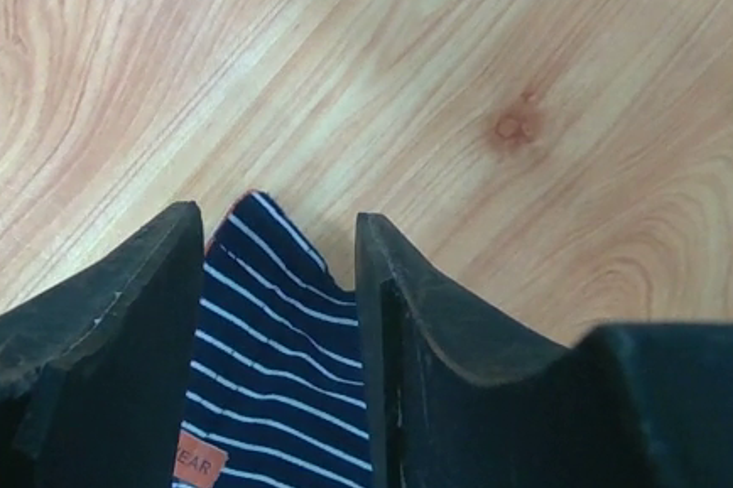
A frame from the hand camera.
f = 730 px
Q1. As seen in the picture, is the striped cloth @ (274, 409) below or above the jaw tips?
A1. In the picture, the striped cloth @ (274, 409) is below the jaw tips.

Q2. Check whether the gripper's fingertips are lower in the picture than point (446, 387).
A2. No.

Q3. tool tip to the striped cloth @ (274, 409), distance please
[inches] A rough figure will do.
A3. About 2 inches from the striped cloth @ (274, 409).

